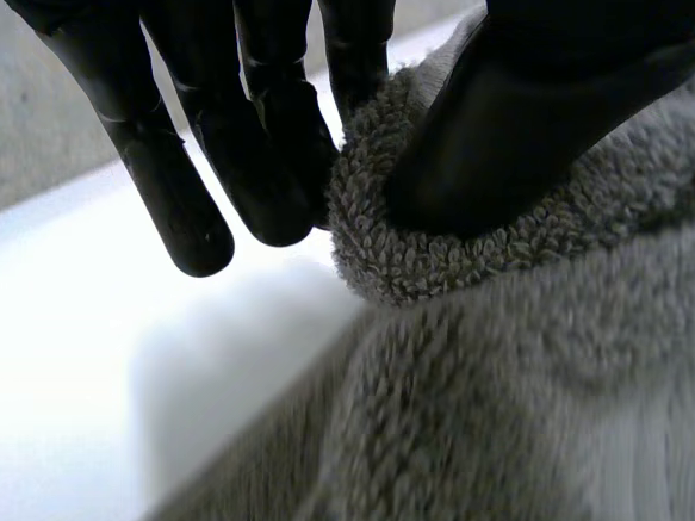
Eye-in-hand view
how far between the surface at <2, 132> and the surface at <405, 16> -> Approx. 583 millimetres
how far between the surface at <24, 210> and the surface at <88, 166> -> Approx. 94 millimetres
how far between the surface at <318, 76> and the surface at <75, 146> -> Approx. 335 millimetres
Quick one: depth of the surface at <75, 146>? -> Approx. 551 millimetres
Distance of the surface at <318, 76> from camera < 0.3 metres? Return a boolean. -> False
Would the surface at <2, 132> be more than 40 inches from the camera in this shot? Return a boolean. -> False
